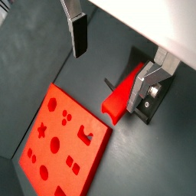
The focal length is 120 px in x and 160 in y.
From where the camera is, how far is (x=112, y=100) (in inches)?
9.76

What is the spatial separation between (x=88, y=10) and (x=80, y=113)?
11.48 inches

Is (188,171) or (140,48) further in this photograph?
(140,48)

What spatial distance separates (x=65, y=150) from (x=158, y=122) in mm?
252

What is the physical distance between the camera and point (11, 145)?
46.9 cm

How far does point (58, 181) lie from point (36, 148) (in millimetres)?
114

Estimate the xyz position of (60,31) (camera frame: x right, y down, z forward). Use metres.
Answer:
(-0.125, -0.180, 0.427)

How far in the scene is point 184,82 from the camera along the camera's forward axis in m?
0.29

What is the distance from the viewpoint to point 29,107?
45.7 centimetres

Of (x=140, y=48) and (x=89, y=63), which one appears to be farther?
(x=89, y=63)

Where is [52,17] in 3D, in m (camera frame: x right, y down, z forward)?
(-0.150, -0.210, 0.411)

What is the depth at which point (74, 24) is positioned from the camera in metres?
0.13

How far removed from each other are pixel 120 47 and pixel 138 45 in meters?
0.06

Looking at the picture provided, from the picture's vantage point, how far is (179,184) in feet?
0.85

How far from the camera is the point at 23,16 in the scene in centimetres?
39.0

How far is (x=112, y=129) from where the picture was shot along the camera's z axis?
34.0 centimetres

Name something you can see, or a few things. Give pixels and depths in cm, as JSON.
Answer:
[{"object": "board", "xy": [65, 142], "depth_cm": 33.7}]

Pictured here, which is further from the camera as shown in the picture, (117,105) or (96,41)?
(96,41)
